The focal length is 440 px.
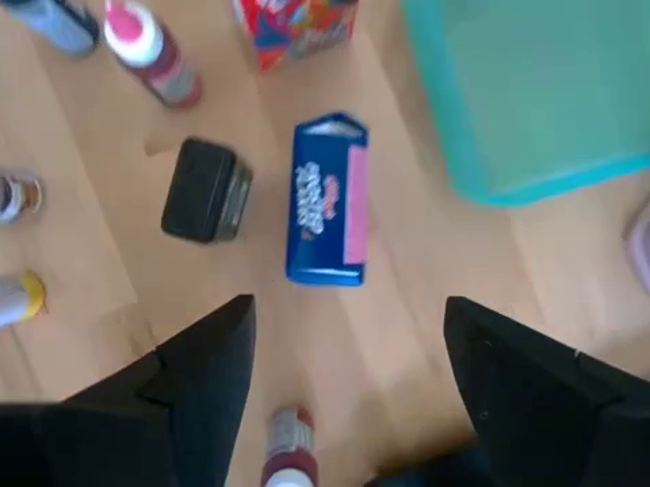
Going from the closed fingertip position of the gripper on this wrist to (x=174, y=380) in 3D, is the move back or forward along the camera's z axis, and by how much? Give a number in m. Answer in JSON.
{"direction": "back", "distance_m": 0.046}

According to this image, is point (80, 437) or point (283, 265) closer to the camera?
point (80, 437)

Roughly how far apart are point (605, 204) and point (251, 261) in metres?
0.276

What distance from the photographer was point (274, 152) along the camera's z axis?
1.077ft

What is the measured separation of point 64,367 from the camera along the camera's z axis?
0.327 metres

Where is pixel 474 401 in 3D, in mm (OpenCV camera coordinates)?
(31, 33, 92)

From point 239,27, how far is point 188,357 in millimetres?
313

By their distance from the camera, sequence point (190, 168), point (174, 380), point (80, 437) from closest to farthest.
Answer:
point (80, 437), point (174, 380), point (190, 168)

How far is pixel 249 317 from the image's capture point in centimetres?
9.7

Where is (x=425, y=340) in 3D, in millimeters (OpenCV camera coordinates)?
(77, 74, 339)

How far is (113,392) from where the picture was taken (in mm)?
60

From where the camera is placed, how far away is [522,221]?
33.9 cm

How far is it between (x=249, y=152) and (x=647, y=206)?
1.002 feet

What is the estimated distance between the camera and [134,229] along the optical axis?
0.325 meters

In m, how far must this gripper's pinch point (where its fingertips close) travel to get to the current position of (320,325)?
0.230

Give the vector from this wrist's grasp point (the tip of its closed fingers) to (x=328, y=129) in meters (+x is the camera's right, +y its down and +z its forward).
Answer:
(-0.006, -0.071, 0.096)

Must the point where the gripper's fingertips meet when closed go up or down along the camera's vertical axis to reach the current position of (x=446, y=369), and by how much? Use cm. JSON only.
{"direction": "down", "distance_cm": 8.0}

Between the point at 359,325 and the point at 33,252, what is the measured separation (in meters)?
0.252

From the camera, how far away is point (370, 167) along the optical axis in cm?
33.2

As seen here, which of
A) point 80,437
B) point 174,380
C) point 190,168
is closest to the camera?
point 80,437

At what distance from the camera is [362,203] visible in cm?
20.9

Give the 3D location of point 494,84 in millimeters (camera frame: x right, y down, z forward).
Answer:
(128, -121, 334)

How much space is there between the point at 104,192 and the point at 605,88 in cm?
38.8

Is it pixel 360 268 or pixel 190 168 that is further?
pixel 190 168

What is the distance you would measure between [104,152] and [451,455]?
0.341m

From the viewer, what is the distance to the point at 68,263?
324 mm
